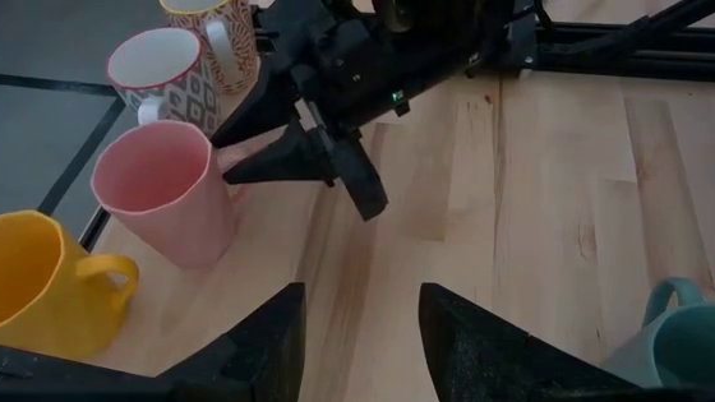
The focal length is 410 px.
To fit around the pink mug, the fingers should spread 11.7 centimetres.
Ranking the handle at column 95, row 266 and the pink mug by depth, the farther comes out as the pink mug.
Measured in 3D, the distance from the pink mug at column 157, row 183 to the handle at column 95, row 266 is 9.4 centimetres.
